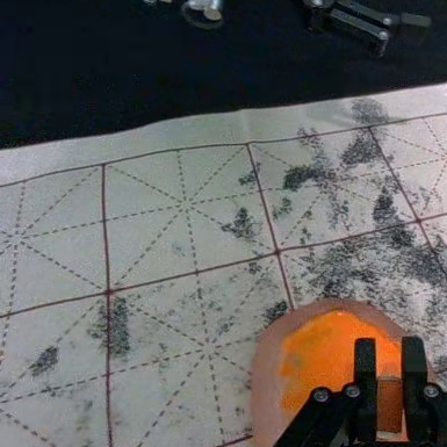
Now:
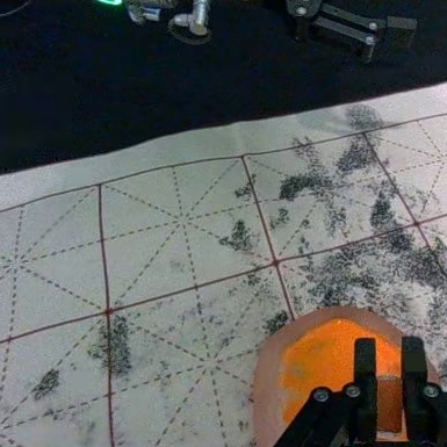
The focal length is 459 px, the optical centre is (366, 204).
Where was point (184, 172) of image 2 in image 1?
[188, 156]
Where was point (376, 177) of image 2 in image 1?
[380, 172]
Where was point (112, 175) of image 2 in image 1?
[116, 156]
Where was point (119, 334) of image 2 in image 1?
[118, 315]
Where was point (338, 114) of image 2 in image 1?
[345, 107]
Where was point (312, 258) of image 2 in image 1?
[314, 249]
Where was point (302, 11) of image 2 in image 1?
[318, 1]
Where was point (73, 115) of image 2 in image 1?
[78, 93]
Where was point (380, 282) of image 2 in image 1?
[379, 277]
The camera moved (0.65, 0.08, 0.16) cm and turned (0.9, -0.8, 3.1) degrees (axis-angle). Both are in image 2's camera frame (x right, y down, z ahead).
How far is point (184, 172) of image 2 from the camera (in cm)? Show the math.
Match in image 1: (188, 156)
Lens distortion: small
Without the rotation = (188, 156) rotated by (-0.9, 0.8, -3.1) degrees = (193, 173)
Parallax in x = 193 - 184 = 9 px, too small to triangulate
Depth ~ 32.7 cm
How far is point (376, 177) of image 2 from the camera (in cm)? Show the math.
Match in image 1: (380, 172)
Lens distortion: small
Without the rotation = (380, 172) rotated by (-0.9, 0.8, -3.1) degrees = (385, 178)
Parallax in x = 385 - 376 = 9 px, too small to triangulate
Depth ~ 33.9 cm
